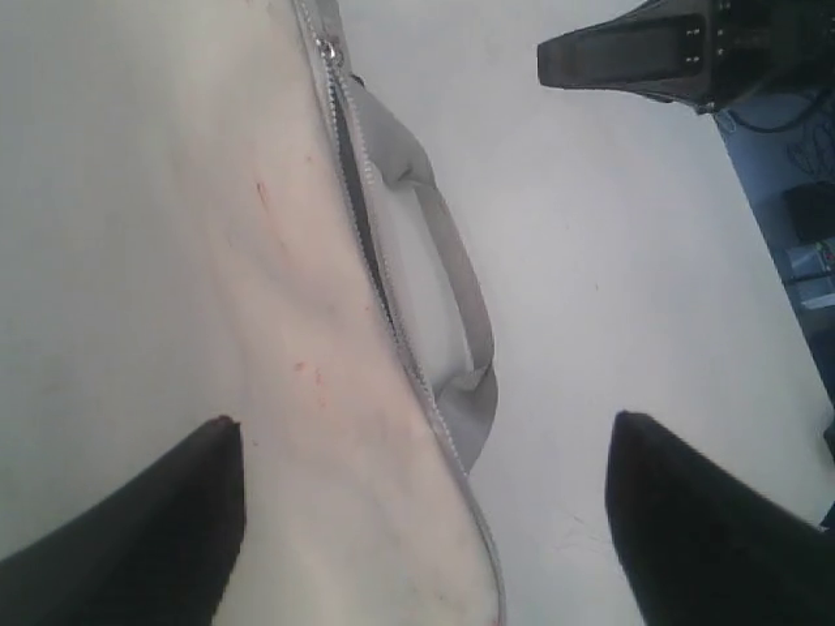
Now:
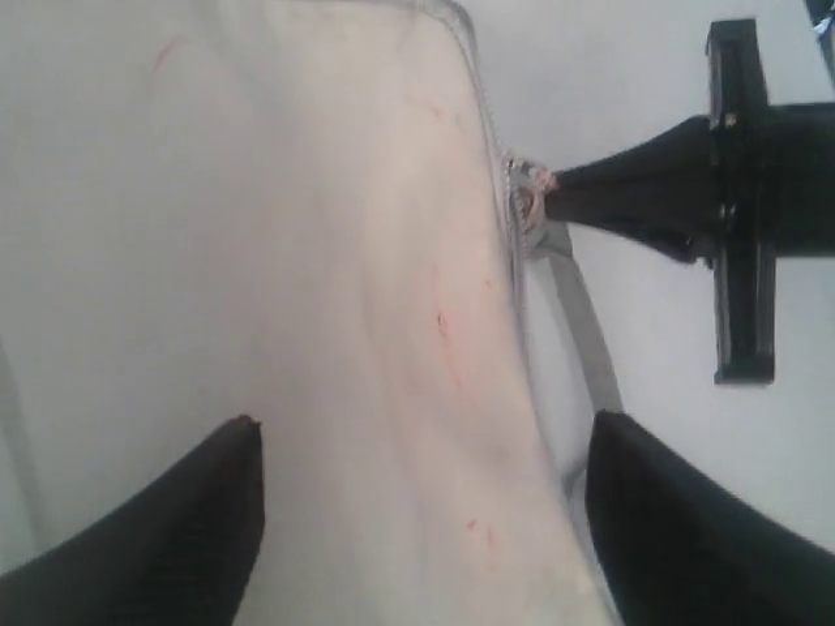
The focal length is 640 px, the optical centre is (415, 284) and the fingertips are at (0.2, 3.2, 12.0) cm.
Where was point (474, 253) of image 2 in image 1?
[293, 133]
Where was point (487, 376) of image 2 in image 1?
[316, 238]
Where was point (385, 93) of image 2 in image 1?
out of view
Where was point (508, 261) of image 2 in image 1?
[330, 139]
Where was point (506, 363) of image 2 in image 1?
[335, 228]
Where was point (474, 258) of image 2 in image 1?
[293, 138]
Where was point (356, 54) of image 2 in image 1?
out of view
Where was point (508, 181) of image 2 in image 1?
[327, 70]
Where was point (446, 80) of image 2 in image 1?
out of view
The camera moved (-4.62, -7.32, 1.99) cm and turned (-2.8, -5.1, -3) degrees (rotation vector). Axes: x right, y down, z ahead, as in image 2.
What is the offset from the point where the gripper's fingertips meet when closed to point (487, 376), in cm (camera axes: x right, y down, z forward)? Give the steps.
In image 1: (316, 238)
Lens distortion: small
Without the rotation = (316, 238) rotated by (2.8, 5.1, 3) degrees = (377, 203)
Disparity in y = 203 - 376 = -173 px
Pixels from centre = 203 - 284 = -81 px
Depth = (focal length * move down - pixels from centre * move ahead) / disparity = (640 * (-7.32) - (-81) * 1.99) / (-173) = (-4684.8 - (-161.19)) / (-173) = -4523.61 / (-173) = 26.1 cm
Right of the camera = (x - centre x) * depth / focal length = (487 - 415) * 26.1 / 640 = 2.9 cm
Down from the camera = (y - centre y) * depth / focal length = (376 - 284) * 26.1 / 640 = 3.8 cm
From the fingertips = (right, down, depth) - fingertips = (2.9, 3.8, 26.1) - (0.2, 3.2, 12.0) = (2.7, 0.6, 14.1) cm
Is that point where the fingertips would close? no
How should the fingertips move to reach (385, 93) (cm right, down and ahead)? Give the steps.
In image 1: out of view, so can't triangulate
Estimated depth: about 25.2 cm
Right of the camera = (x - centre x) * depth / focal length = (385 - 415) * 25.2 / 640 = -1.2 cm
Down from the camera = (y - centre y) * depth / focal length = (93 - 284) * 25.2 / 640 = -7.5 cm
From the fingertips = (right, down, depth) - fingertips = (-1.2, -7.5, 25.2) - (0.2, 3.2, 12.0) = (-1.4, -10.7, 13.2) cm
Is that point where the fingertips would close? no
